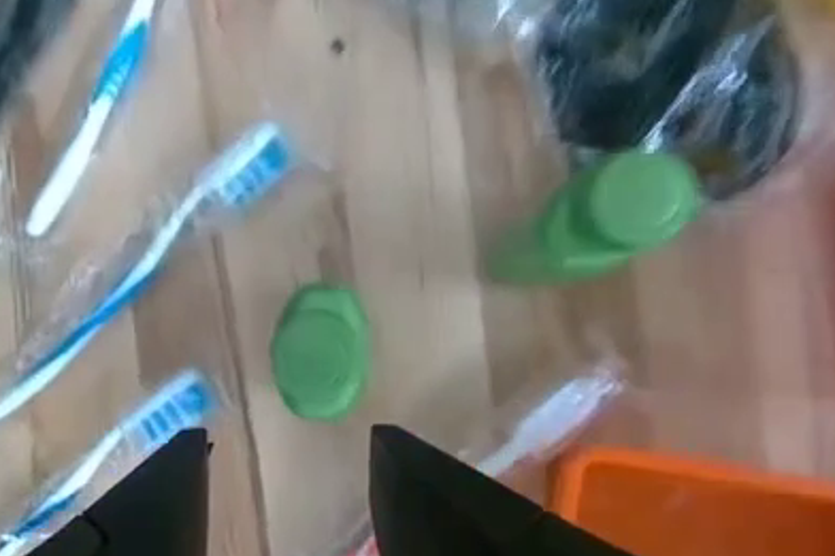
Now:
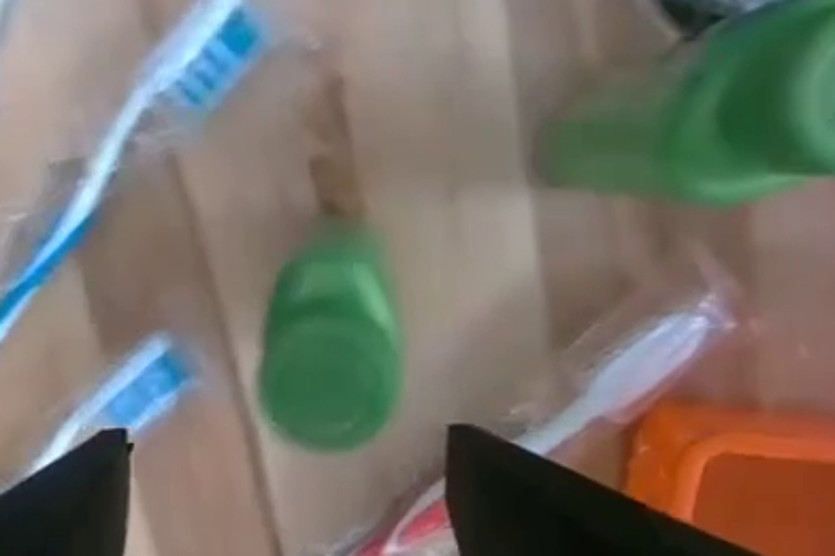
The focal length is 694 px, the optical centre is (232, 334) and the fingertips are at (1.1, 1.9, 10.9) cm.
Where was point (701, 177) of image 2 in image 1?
[564, 257]
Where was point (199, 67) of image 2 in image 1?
[244, 175]
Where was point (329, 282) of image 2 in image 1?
[325, 302]
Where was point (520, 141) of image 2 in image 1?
[473, 248]
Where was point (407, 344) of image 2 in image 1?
[384, 399]
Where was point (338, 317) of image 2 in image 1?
[327, 315]
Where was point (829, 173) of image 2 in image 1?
[623, 246]
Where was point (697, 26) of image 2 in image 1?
[576, 171]
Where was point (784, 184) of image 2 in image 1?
[615, 260]
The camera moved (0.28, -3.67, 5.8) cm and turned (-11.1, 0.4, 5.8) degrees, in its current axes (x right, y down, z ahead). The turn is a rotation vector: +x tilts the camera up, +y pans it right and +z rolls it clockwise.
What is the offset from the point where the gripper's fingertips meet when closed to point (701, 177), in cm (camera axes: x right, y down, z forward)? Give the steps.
Same point in image 1: (564, 257)
Lens distortion: small
With the camera's turn undone = (564, 257) rotated by (11.1, -0.4, -5.8) degrees = (556, 82)
Shift in x = 556 - 701 = -145 px
Pixels from centre = 556 - 232 = 324 px
Depth = (focal length · move right - pixels from centre · move ahead) / shift = (694 · 0.28 - 324 · 5.8) / (-145) = (194.32 - 1879.2) / (-145) = -1684.88 / (-145) = 11.6 cm
Right of the camera = (x - centre x) · depth / focal length = (701 - 232) · 11.6 / 694 = 7.8 cm
Down from the camera = (y - centre y) · depth / focal length = (177 - 334) · 11.6 / 694 = -2.6 cm
From the fingertips = (right, down, depth) - fingertips = (7.8, -2.6, 11.6) - (1.1, 1.9, 10.9) = (6.7, -4.5, 0.7) cm
Between the fingers? no
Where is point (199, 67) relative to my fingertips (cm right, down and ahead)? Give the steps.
Same point in image 1: (244, 175)
Lens distortion: small
With the camera's turn undone = (244, 175) rotated by (11.1, -0.4, -5.8) degrees = (215, 25)
Shift in y = 25 - 67 = -42 px
Pixels from centre = 25 - 334 = -309 px
Depth = (focal length · move down - pixels from centre · move ahead) / shift = (694 · (-3.67) - (-309) · 5.8) / (-42) = (-2546.98 - (-1792.2)) / (-42) = -754.78 / (-42) = 18.0 cm
Right of the camera = (x - centre x) · depth / focal length = (199 - 232) · 18.0 / 694 = -0.9 cm
Down from the camera = (y - centre y) · depth / focal length = (67 - 334) · 18.0 / 694 = -6.9 cm
From the fingertips = (right, down, depth) - fingertips = (-0.9, -6.9, 18.0) - (1.1, 1.9, 10.9) = (-2.0, -8.8, 7.1) cm
Between the fingers? no
